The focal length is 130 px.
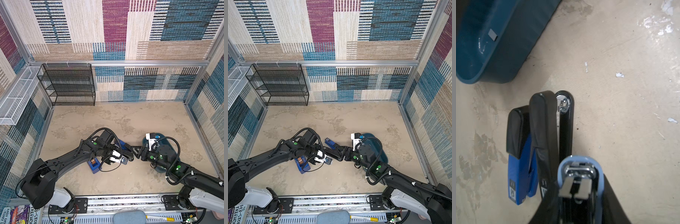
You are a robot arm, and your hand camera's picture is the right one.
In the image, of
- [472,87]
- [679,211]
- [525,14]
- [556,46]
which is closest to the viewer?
[679,211]

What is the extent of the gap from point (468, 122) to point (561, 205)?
35.4 cm

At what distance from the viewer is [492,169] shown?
28.8 centimetres

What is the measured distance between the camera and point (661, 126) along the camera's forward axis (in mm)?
141

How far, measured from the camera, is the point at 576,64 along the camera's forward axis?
0.627 feet

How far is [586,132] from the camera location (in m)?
0.185

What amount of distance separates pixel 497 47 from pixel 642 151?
22.9 cm

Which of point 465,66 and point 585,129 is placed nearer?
point 585,129

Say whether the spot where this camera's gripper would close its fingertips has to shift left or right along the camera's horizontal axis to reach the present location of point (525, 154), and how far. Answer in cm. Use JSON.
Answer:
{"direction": "left", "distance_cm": 6.8}

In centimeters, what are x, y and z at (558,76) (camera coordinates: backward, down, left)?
(-20.7, -5.4, 1.5)

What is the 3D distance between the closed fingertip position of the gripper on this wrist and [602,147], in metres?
0.089

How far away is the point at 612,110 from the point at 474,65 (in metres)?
0.272

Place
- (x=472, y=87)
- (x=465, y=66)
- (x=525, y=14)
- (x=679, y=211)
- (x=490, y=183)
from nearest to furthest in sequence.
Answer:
(x=679, y=211)
(x=525, y=14)
(x=465, y=66)
(x=490, y=183)
(x=472, y=87)

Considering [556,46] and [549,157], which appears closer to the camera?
[549,157]

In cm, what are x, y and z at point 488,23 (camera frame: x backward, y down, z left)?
(-27.8, -17.8, 16.7)

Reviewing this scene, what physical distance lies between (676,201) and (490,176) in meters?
0.330

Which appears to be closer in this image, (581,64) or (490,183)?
(581,64)

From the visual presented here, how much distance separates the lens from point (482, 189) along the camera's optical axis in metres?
0.303

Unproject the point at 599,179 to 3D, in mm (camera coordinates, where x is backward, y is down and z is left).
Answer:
(-72, 36, -19)

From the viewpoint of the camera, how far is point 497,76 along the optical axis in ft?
0.706

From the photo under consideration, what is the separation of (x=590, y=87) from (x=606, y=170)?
11.3cm

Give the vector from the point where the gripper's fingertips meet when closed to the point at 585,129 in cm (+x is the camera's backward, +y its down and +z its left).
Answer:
(-9.1, -2.3, -1.8)

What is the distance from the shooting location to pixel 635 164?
0.510 ft

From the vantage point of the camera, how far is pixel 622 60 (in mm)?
160

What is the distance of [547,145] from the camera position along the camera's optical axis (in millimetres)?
153

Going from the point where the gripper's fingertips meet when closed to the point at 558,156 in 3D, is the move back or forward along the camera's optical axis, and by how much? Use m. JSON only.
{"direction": "forward", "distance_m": 0.078}

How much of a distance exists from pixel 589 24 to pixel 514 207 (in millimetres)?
331
